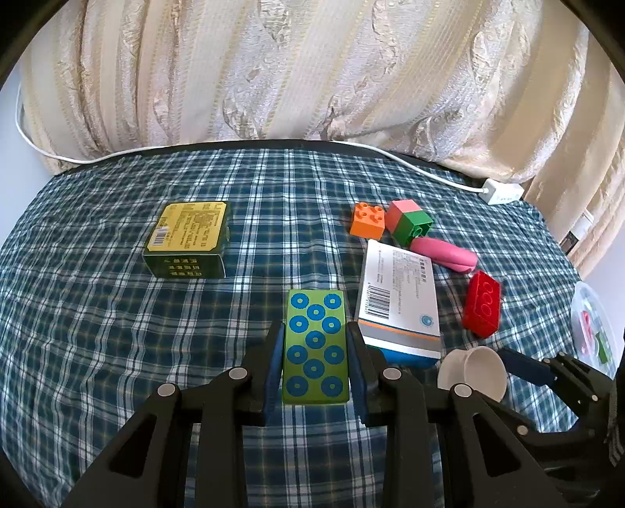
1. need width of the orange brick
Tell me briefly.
Close to 0.032 metres.
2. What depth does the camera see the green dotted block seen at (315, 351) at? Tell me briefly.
Maybe 0.108 metres.
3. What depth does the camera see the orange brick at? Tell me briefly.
Roughly 0.226 metres from the viewpoint.
